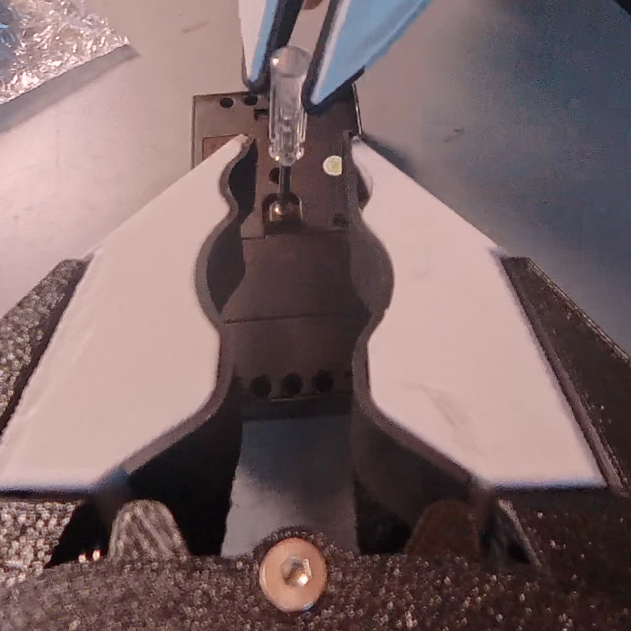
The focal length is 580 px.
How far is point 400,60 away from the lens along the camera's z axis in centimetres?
21.9

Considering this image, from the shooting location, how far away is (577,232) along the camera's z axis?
0.638ft

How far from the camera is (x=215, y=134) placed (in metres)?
0.192

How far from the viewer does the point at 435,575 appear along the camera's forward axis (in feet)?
0.190

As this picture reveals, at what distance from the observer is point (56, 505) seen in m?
0.066

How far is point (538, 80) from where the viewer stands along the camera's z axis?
0.705 ft

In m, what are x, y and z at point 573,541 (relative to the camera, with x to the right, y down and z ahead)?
(0.026, 0.021, 0.064)

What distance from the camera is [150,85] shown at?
21.8 cm

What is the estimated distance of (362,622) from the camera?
5.5 cm

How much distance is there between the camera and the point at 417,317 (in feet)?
0.285
